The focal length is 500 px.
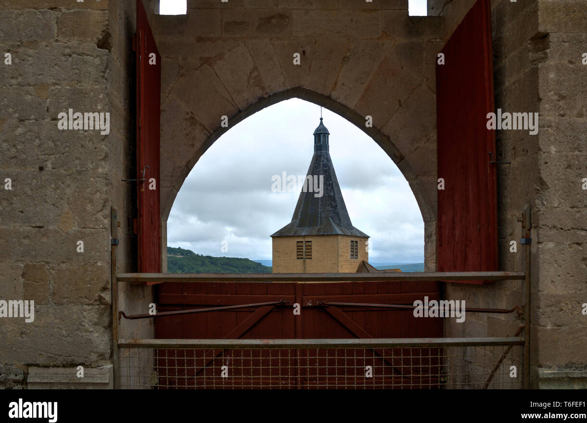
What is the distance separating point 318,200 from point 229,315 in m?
21.1

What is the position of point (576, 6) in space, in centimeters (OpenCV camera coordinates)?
(160, -116, 279)

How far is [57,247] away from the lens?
273 centimetres

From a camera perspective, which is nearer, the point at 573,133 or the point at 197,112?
the point at 573,133

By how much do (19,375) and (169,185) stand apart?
2.02 meters

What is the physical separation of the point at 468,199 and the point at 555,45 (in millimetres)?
1172

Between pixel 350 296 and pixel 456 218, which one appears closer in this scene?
pixel 456 218

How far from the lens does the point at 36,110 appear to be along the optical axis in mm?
2778

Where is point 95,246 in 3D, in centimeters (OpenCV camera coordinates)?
(-108, 19, 272)

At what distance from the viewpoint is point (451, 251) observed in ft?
13.0

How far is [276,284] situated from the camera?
4.65 metres

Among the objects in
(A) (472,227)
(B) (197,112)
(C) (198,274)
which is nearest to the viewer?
(C) (198,274)

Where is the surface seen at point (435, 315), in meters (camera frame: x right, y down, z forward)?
(1.28, 0.95, 4.51)

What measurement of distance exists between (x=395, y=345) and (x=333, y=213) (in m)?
22.5

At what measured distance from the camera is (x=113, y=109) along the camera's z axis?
2997 millimetres

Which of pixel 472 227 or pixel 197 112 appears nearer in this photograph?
pixel 472 227

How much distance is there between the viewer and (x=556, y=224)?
2.74 metres

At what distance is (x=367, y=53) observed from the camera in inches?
177

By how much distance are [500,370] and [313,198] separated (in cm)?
2263

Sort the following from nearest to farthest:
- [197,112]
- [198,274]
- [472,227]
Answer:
[198,274]
[472,227]
[197,112]

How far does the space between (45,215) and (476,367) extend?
311 cm

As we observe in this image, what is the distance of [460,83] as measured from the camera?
3753 millimetres

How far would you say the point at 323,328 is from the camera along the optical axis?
15.0ft
